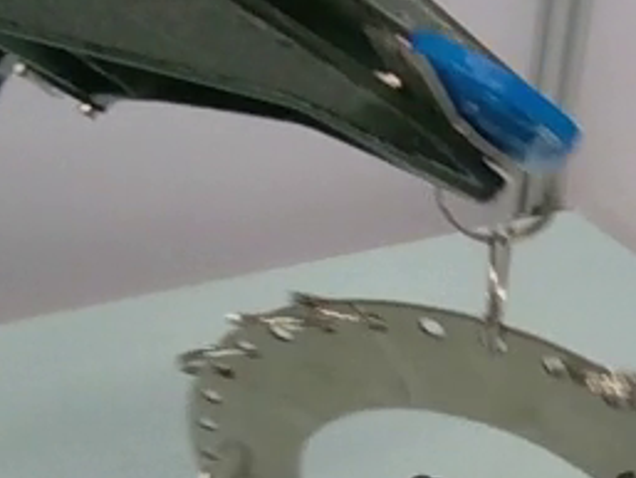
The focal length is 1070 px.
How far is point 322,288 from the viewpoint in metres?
0.766

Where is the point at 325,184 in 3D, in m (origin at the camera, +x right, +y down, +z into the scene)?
(0.009, -0.042, 0.870)

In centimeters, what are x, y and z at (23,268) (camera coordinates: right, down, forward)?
(-19.8, 2.4, 79.5)

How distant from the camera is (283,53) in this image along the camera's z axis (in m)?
0.145

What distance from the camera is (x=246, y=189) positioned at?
2.768ft

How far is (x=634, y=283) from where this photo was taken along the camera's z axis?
786mm

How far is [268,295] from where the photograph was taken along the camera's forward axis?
754 millimetres

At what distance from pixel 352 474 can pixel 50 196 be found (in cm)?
31.5

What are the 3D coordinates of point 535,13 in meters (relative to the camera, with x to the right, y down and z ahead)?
(0.180, -0.184, 0.882)

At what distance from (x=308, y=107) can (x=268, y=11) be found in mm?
13

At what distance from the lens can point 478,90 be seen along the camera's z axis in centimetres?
13.9

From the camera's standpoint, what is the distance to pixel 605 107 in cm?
85.8

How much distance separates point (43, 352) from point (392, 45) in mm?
583

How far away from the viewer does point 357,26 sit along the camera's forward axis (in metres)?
0.144

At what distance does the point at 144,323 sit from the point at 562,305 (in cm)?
28.6

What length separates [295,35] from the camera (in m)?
0.146
